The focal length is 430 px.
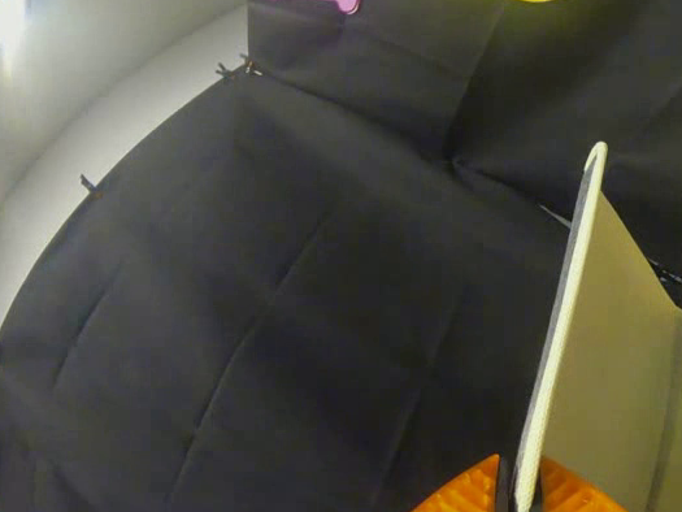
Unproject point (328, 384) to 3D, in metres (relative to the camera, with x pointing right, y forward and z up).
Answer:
(-0.034, 0.719, -0.249)

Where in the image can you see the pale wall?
[101,68]

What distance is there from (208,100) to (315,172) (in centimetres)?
43.9

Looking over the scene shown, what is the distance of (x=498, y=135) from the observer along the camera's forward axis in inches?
34.71

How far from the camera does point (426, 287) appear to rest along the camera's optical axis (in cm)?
82.8

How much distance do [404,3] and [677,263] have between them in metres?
0.982

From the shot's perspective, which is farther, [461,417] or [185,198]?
[185,198]

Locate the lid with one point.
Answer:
(569, 326)

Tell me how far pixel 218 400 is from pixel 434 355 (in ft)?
1.345

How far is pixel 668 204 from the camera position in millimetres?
728

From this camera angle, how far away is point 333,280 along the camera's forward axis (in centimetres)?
82.3

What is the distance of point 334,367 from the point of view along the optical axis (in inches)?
28.91

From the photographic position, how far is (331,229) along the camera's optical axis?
879mm

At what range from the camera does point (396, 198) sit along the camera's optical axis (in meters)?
0.930

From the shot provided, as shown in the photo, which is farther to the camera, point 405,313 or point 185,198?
point 185,198

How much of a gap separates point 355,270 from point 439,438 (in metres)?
0.392

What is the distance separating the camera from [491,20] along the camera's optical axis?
0.671 metres

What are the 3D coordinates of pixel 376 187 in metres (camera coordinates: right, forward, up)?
(0.072, 0.939, 0.172)

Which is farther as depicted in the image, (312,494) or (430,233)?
(430,233)
